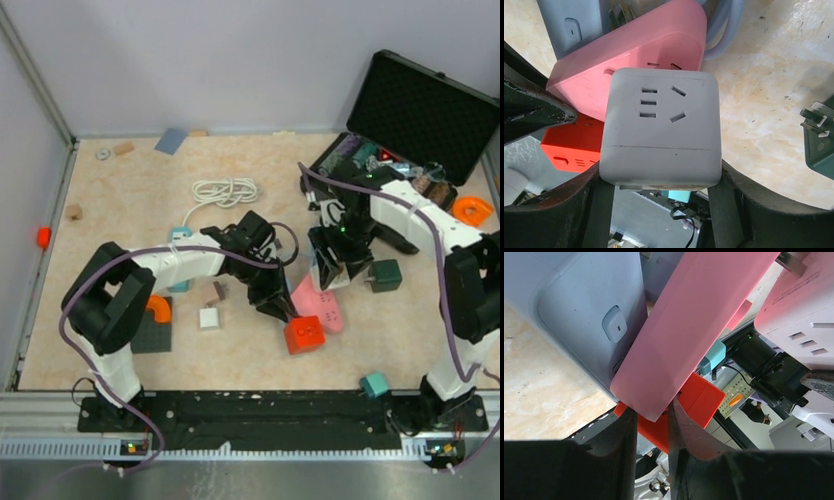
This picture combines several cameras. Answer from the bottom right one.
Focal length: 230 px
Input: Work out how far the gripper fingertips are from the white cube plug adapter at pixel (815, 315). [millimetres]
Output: 98 millimetres
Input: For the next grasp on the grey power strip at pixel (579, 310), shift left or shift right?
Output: left
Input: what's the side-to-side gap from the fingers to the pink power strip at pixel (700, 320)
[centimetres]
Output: 1.9 centimetres right
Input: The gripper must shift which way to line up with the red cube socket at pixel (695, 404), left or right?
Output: right
